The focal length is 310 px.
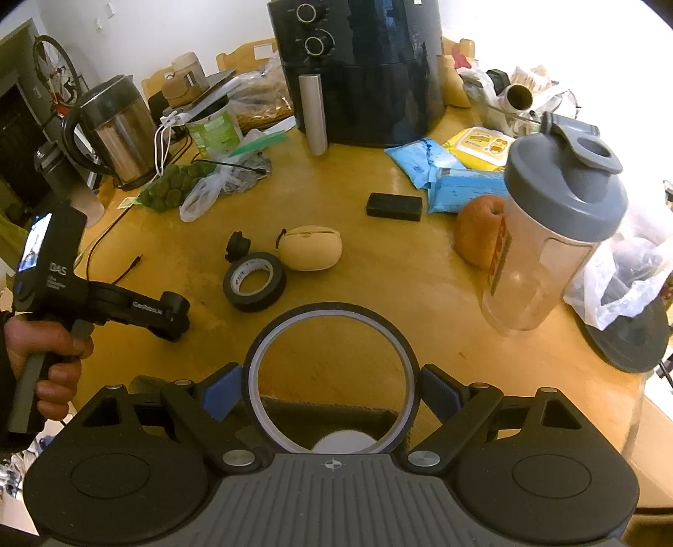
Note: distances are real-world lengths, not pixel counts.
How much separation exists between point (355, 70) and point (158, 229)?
1.333ft

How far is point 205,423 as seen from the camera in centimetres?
6.8

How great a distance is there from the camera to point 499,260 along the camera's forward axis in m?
0.225

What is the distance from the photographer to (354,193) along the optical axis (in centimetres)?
42.3

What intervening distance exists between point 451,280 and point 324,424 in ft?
0.664

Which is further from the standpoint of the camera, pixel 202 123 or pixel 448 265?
pixel 202 123

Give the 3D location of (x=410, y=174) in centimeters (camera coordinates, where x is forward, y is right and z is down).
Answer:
(40.6, 10.8, -16.4)

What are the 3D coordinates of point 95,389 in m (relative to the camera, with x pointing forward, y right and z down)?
(0.320, -0.319, 0.130)

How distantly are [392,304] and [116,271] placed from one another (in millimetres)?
444

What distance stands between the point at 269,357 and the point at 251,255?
12.9cm

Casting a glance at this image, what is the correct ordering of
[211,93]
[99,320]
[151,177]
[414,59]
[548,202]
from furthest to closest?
[151,177]
[211,93]
[414,59]
[99,320]
[548,202]

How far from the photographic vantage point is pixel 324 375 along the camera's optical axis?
288 mm

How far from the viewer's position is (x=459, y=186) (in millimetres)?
348

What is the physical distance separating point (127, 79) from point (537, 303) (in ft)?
2.655

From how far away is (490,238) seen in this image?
0.908 ft

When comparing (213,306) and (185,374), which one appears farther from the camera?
(213,306)

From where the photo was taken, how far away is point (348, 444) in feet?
0.612

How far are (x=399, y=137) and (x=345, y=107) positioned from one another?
0.097 metres

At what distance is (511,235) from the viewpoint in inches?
7.66

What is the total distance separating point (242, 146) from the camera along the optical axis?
1.648 ft

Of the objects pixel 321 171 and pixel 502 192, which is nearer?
pixel 502 192

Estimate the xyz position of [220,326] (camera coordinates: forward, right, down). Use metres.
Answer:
(0.340, -0.127, 0.038)

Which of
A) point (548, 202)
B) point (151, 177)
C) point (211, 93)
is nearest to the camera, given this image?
point (548, 202)
